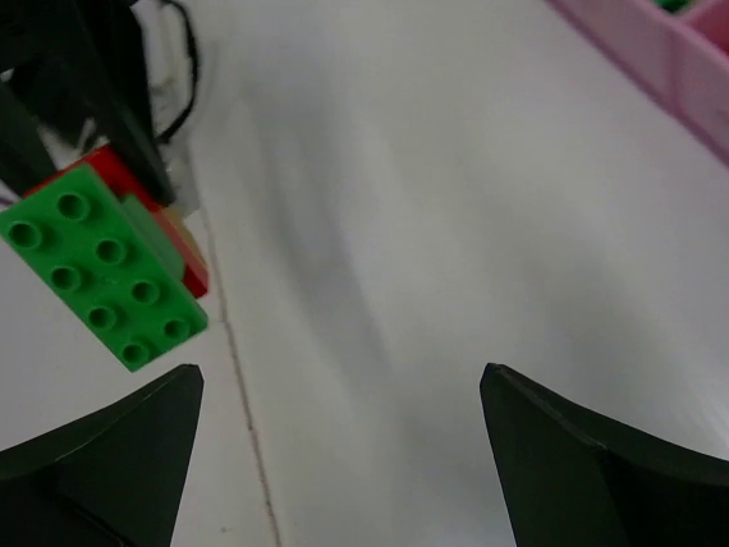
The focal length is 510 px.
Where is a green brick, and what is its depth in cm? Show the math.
Location: (72, 230)
Edges: (38, 192), (168, 350)
Apparent span = √((168 − 38)² + (350 − 192)²) = 205 px
Actual span ≈ 6.1 cm
Depth = focal length × actual span / apparent span = 510 × 6.1 / 205 = 15.2 cm
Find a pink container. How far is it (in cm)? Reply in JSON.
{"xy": [674, 53], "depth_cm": 23.6}
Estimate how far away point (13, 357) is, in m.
0.607
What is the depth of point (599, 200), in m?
0.291
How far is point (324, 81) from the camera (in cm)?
44.2
